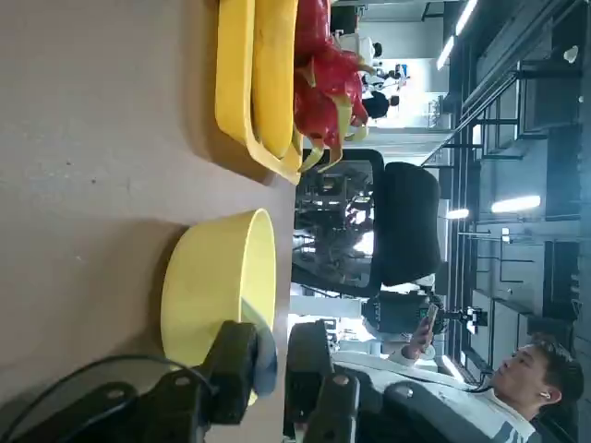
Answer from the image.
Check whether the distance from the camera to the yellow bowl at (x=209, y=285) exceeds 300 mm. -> no
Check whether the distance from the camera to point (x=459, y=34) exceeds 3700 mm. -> yes
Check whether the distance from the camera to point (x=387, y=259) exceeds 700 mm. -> yes
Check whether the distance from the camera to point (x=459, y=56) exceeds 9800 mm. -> no
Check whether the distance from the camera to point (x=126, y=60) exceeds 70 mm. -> yes
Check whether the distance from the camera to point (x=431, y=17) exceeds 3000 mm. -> yes
